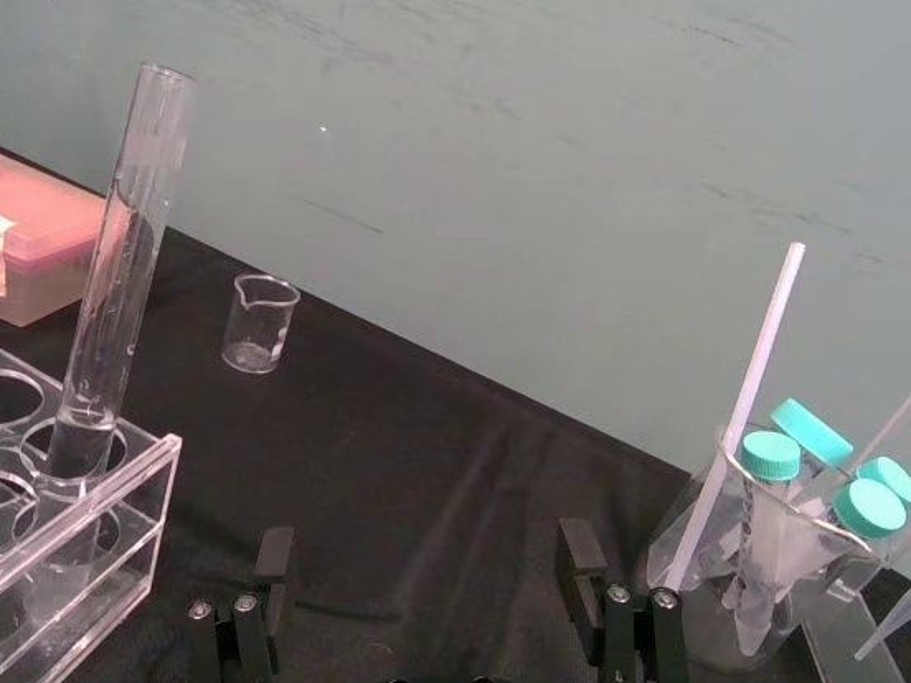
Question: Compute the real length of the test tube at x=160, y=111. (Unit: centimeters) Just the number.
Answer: 13

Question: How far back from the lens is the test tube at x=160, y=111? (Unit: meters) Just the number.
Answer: 0.18

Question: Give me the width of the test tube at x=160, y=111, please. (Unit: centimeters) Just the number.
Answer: 2

